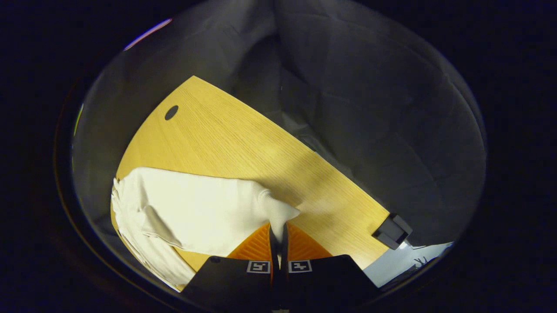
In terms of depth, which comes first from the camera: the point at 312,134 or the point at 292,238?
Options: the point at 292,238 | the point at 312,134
the point at 292,238
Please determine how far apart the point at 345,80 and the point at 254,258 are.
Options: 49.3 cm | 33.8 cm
49.3 cm
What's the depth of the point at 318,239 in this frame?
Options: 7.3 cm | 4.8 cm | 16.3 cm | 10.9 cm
16.3 cm
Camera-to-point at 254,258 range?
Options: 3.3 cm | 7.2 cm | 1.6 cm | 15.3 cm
7.2 cm
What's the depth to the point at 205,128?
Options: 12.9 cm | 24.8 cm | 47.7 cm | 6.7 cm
24.8 cm
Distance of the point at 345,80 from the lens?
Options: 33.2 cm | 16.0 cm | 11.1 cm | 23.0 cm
33.2 cm
